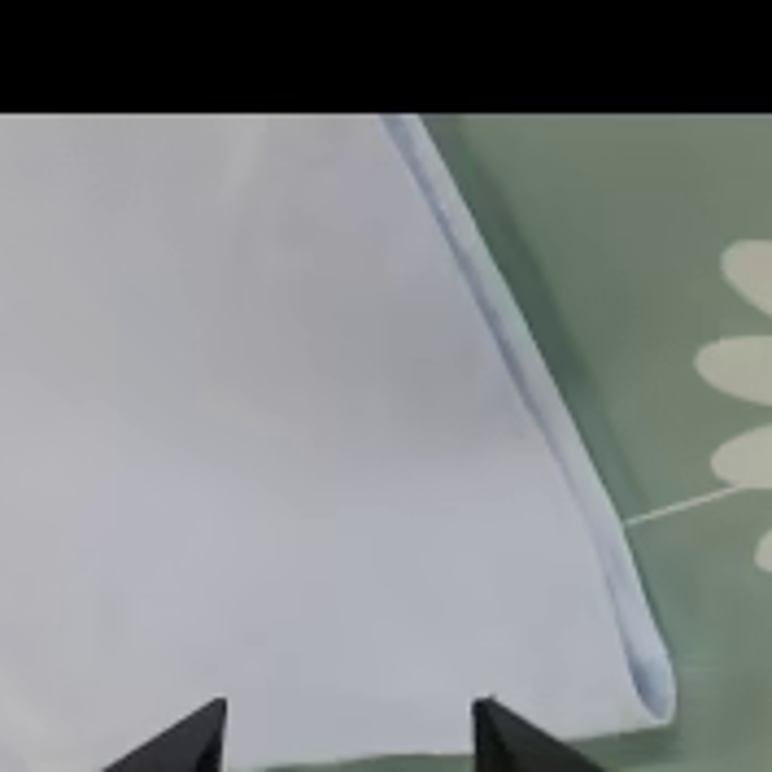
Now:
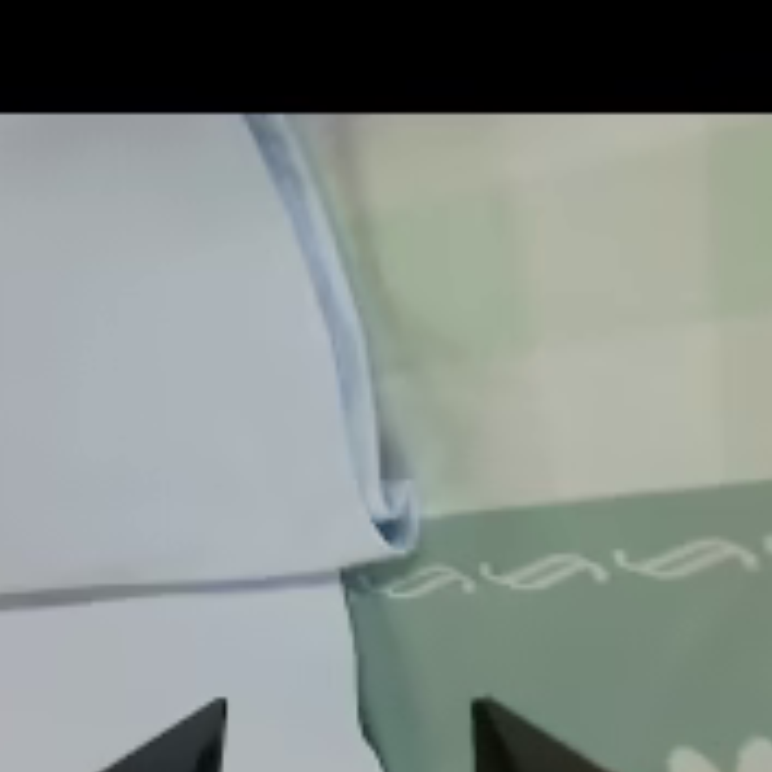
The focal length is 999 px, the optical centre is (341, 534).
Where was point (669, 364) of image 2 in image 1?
out of view
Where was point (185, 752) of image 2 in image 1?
on the gripper
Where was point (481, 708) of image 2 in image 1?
on the gripper
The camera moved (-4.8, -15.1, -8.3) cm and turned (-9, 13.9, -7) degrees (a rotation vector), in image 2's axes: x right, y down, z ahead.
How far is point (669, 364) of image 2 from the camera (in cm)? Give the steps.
Same point in image 1: out of view, so can't triangulate
Estimated depth ≈ 23.5 cm
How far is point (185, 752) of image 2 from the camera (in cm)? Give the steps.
Same point in image 1: it moves with the camera, so can't triangulate
Estimated depth ≈ 16.3 cm
